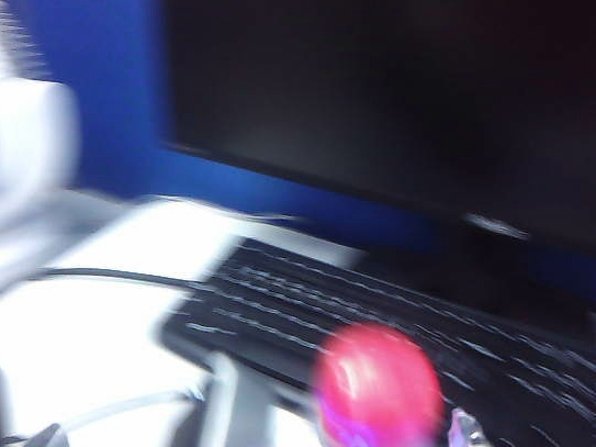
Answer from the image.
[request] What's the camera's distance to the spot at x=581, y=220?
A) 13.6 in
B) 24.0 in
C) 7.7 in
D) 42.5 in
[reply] A
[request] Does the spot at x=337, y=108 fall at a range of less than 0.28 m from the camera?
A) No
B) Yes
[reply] A
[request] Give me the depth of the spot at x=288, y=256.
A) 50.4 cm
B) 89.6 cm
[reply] A
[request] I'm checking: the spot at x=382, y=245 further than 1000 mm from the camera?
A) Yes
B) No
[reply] B
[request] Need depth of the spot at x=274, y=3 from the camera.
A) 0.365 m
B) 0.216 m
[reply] A
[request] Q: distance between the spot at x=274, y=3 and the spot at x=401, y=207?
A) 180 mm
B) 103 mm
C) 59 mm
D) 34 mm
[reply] A
